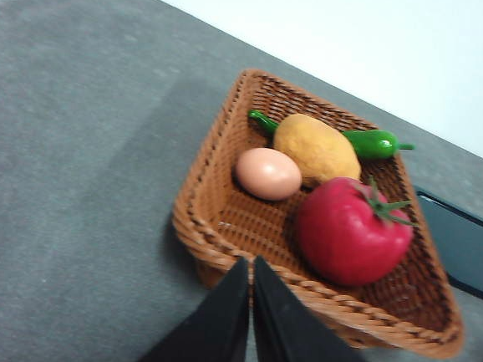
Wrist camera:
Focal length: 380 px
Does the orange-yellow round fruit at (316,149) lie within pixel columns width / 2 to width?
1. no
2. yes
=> 2
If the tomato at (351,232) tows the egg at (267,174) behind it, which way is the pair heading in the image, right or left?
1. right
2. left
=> 1
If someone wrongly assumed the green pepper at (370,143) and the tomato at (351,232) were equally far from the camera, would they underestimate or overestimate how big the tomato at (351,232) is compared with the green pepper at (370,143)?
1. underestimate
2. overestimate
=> 2
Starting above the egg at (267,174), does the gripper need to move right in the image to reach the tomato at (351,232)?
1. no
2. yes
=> 2
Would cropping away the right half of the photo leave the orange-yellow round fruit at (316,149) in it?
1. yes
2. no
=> 2
